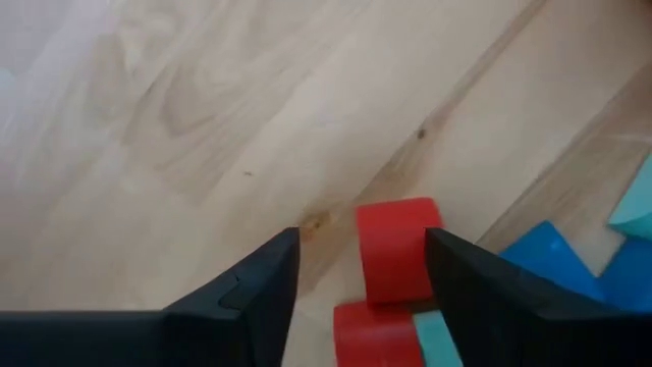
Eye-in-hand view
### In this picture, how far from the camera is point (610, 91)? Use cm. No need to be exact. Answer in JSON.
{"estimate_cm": 13}

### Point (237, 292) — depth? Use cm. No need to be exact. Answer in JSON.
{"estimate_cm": 6}

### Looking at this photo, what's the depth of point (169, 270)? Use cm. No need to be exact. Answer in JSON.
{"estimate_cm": 14}

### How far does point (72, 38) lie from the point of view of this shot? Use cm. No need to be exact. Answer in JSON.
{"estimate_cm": 13}

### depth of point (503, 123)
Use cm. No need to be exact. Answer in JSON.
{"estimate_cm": 13}

